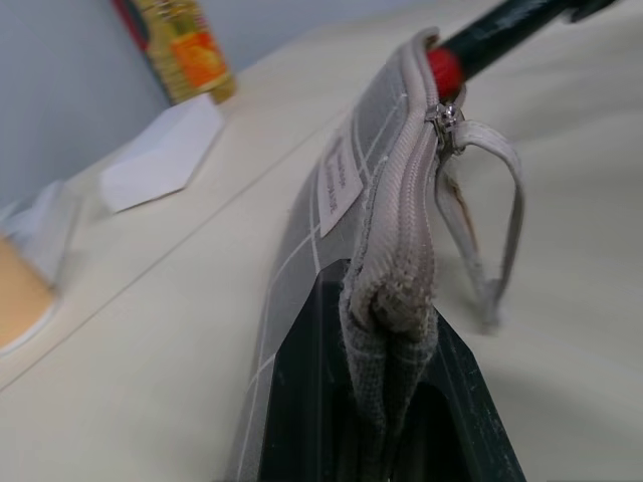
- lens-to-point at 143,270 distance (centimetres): 27.5
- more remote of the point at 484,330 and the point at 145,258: point at 145,258
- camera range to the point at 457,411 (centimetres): 5.7
